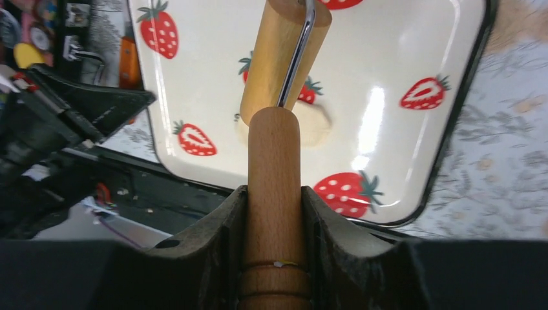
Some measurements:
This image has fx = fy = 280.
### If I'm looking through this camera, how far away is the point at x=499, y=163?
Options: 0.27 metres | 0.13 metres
0.27 metres

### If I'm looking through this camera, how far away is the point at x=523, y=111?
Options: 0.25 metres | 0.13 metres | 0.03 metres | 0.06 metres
0.25 metres

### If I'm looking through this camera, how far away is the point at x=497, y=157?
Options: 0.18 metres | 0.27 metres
0.27 metres

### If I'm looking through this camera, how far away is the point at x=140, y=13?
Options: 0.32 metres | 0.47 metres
0.32 metres

